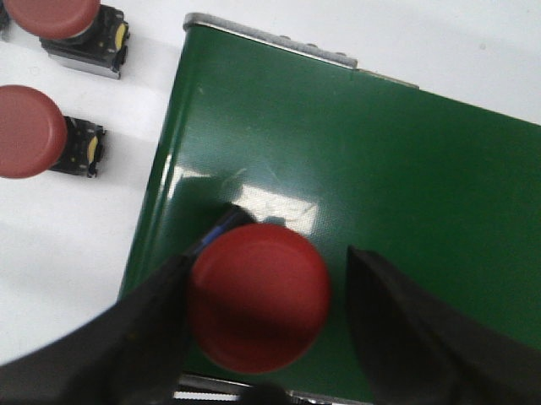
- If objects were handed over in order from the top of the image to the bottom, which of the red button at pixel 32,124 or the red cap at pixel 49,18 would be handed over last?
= the red button
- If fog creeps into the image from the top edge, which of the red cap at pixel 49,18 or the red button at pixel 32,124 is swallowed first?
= the red cap
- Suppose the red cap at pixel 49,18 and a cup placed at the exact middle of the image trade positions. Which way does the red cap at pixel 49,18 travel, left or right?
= right
